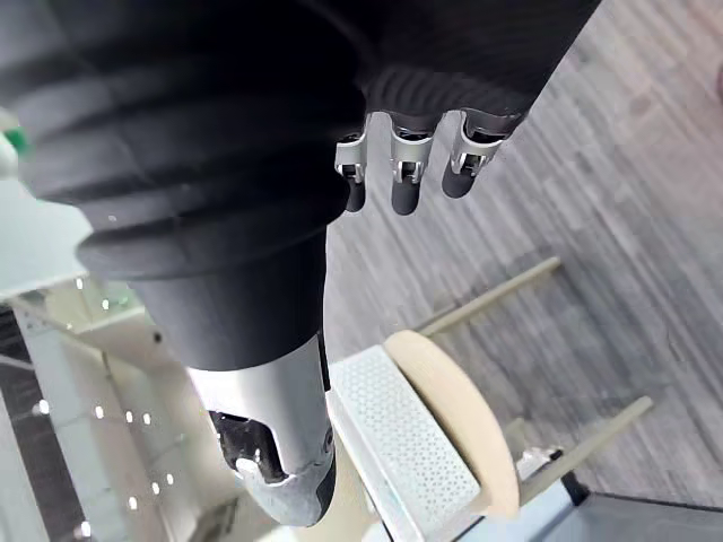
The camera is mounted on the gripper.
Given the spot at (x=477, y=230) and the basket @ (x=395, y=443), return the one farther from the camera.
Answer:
the spot at (x=477, y=230)
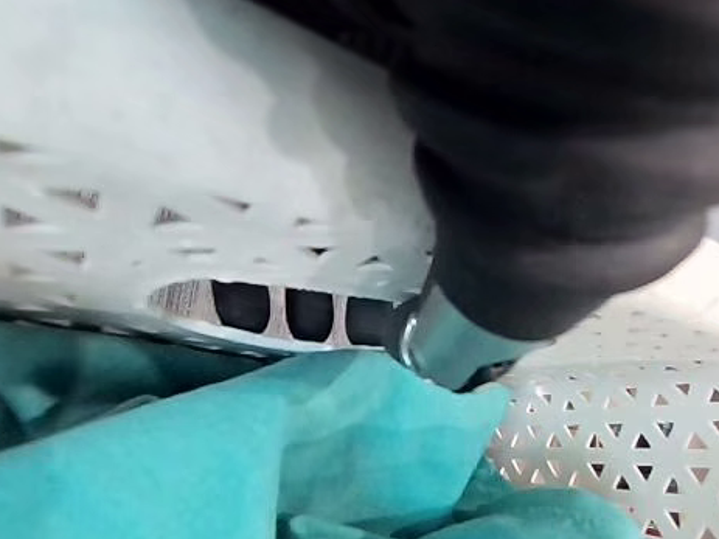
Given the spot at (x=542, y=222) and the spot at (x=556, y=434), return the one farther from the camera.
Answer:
the spot at (x=556, y=434)
